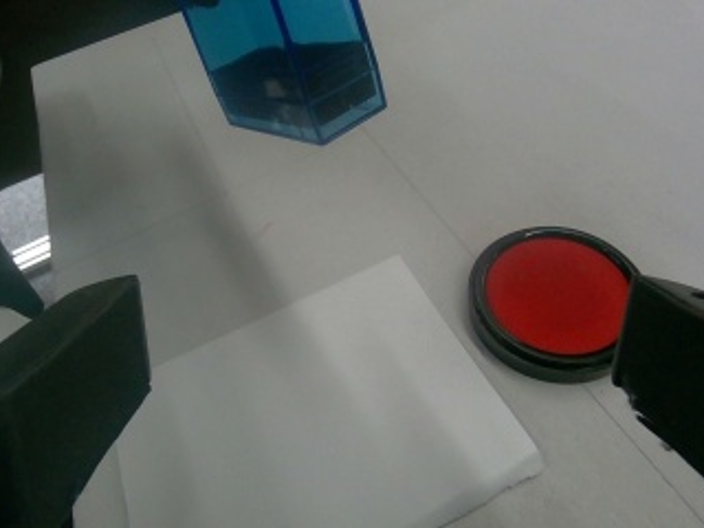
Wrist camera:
Query: am i right that point (540, 141) is further from camera than the stamp seen at (291, 67)
Answer yes or no.
Result: Yes.
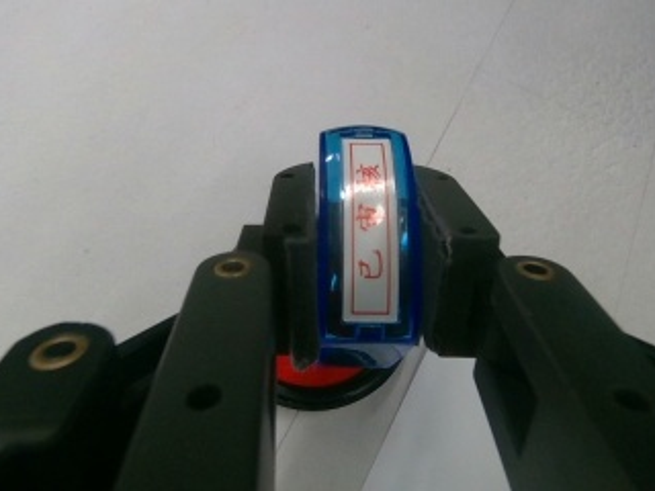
Query: am i right that the blue stamp seen at (367, 246) is further from camera than point (527, 43)
Answer yes or no.
Result: No.
